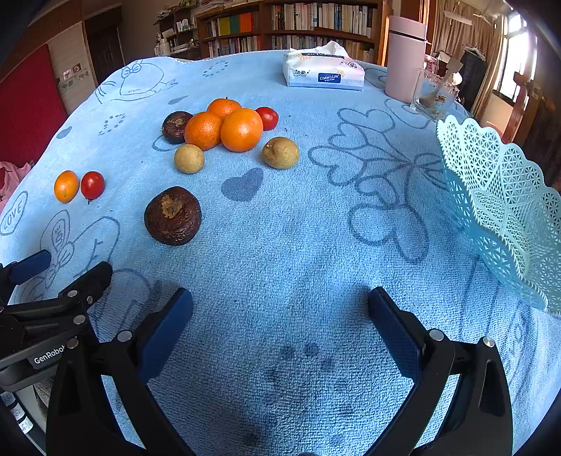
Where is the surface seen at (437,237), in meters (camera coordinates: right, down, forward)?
(0.116, 0.005, 0.126)

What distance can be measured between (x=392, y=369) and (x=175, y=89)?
48.4 centimetres

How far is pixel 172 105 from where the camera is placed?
26.2 cm

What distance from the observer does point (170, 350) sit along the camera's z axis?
7.4 centimetres

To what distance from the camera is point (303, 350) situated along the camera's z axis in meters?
0.09

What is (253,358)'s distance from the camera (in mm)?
91

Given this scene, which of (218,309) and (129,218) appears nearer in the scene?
(218,309)

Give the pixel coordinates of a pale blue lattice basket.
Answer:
[505, 210]

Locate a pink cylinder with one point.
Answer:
[404, 59]

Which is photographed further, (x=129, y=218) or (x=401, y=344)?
(x=129, y=218)

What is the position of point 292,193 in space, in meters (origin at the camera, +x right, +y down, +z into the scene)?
(0.010, -0.026, 0.153)

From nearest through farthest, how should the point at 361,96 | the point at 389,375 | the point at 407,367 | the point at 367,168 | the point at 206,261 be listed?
the point at 407,367 → the point at 389,375 → the point at 206,261 → the point at 367,168 → the point at 361,96

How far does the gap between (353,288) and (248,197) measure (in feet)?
0.30

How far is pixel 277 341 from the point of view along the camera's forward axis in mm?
96

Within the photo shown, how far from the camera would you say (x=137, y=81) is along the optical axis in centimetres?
30.2

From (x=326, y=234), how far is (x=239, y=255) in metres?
0.05

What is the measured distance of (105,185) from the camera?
170 mm

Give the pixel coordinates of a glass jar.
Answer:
[435, 94]

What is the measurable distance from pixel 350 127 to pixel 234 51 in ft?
6.02

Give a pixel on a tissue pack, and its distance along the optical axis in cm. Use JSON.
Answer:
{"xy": [323, 73], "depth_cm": 26.0}

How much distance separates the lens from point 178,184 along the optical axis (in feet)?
0.53
